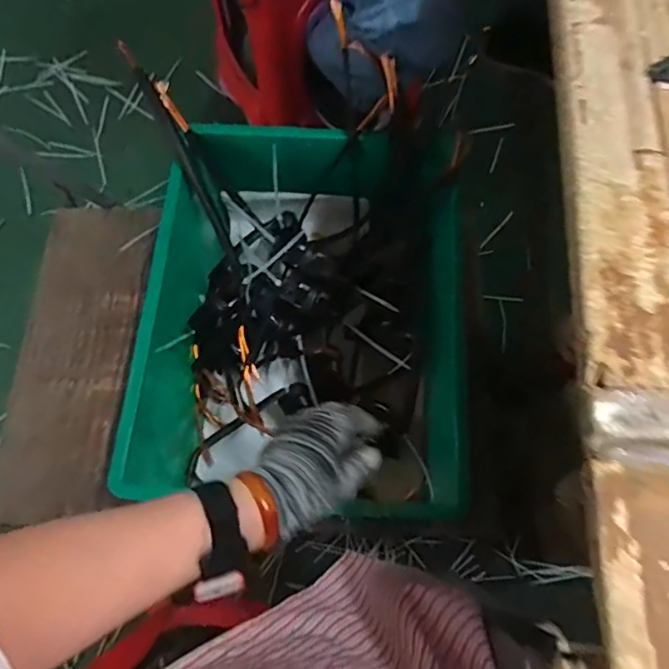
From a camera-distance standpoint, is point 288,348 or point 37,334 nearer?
point 288,348

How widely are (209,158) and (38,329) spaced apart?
43.3 centimetres

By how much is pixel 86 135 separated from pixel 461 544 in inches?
45.74

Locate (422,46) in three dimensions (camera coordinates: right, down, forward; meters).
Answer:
(0.111, -0.366, 0.679)

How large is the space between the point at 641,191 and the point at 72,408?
845mm

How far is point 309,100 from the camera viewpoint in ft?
3.313

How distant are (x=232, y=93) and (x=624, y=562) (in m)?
1.071

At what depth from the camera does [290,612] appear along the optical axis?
1.588 feet

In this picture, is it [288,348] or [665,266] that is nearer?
[665,266]

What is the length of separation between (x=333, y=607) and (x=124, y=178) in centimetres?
102.8

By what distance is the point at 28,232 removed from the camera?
115.0 centimetres

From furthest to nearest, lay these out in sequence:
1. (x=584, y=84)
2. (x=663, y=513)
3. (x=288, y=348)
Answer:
1. (x=288, y=348)
2. (x=584, y=84)
3. (x=663, y=513)

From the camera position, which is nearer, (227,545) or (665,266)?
(665,266)

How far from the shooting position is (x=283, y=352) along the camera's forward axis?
2.687 feet

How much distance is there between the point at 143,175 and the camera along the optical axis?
1204 millimetres

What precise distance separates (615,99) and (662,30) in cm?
7.5

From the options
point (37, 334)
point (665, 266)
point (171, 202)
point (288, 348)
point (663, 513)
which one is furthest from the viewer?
point (37, 334)

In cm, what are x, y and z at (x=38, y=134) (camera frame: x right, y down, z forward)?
(-64.7, -43.8, 117.0)

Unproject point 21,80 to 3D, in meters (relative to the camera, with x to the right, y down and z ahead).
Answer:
(-0.750, -0.611, 1.285)

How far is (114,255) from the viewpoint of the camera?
954 mm

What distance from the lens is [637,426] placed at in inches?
10.60

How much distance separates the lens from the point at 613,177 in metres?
0.319

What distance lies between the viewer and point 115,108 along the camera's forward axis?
1.253 metres
